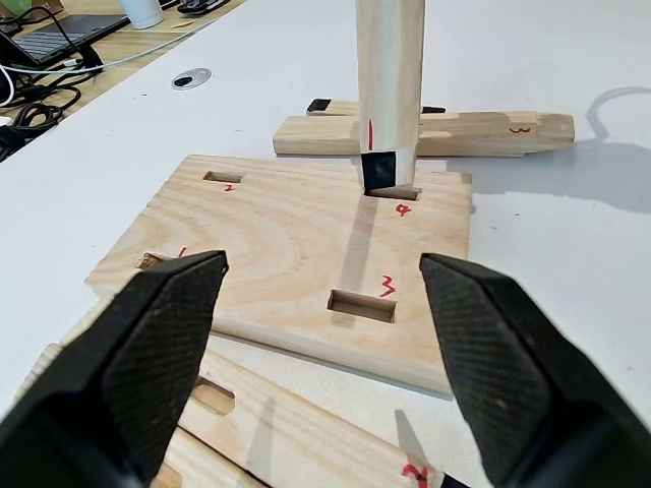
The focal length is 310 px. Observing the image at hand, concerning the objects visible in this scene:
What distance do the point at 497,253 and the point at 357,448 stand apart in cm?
14.5

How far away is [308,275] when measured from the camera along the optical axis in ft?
0.584

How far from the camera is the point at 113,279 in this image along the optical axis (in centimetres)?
19.9

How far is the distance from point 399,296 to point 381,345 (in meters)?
0.028

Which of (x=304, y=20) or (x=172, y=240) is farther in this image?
(x=304, y=20)

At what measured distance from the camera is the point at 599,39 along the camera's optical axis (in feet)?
1.114

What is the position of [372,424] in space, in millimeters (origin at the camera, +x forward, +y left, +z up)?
(152, -24, -84)

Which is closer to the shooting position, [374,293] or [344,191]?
[374,293]

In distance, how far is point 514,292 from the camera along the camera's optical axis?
0.066m

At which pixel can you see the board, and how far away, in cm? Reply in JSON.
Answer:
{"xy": [296, 245], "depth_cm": 19.2}

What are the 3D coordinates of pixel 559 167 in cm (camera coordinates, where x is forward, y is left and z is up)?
(23.5, -17.9, 6.6)

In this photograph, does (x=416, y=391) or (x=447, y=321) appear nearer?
(x=447, y=321)

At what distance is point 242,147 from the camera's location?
1.017 feet

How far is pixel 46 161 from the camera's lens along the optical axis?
34.7cm

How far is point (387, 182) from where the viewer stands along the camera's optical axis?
0.202 metres

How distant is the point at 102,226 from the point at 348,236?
222 mm

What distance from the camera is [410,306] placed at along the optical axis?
158mm

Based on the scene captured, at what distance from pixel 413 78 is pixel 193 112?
295mm
